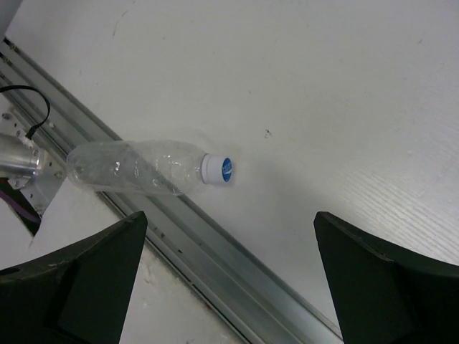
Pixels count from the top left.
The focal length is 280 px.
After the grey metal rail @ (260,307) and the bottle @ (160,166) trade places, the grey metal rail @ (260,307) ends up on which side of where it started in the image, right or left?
left

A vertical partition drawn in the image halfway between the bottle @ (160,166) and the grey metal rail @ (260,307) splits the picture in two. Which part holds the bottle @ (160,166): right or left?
left

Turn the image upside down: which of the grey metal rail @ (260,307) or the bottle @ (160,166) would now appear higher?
the grey metal rail

